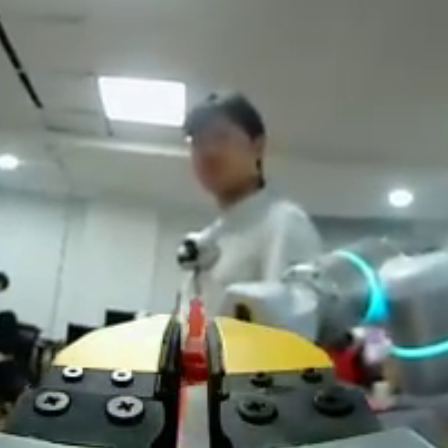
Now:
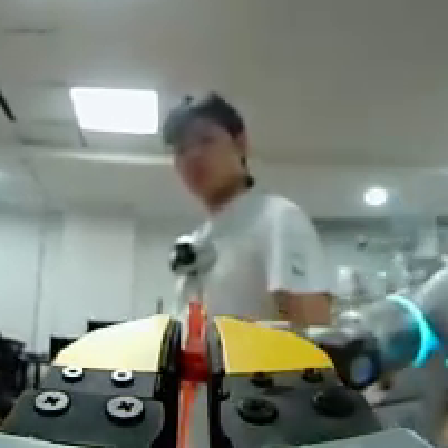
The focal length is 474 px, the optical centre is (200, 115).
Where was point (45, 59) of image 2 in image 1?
[74, 47]
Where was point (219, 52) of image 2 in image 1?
[248, 46]
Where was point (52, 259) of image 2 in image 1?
[74, 246]
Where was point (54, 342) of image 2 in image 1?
[71, 330]
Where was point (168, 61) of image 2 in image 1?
[197, 53]
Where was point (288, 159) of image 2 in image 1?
[313, 156]
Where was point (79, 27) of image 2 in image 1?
[107, 17]
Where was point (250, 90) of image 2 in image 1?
[278, 85]
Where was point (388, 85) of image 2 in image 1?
[417, 86]
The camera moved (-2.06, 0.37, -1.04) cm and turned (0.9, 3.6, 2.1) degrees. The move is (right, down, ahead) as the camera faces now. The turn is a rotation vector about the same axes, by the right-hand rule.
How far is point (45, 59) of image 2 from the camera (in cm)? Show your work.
Same point in image 1: (74, 47)
Lens distortion: too large to triangulate
Depth by eye ≈ 277.6 cm
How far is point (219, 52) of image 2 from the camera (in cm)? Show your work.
Same point in image 1: (248, 46)
Lens distortion: small
Corrected for the turn = (248, 46) rotated by (-0.9, -3.6, -2.1) degrees = (216, 53)
Disparity in x = 216 - 219 = -3 px, too small to triangulate
Depth by eye ≈ 273.0 cm
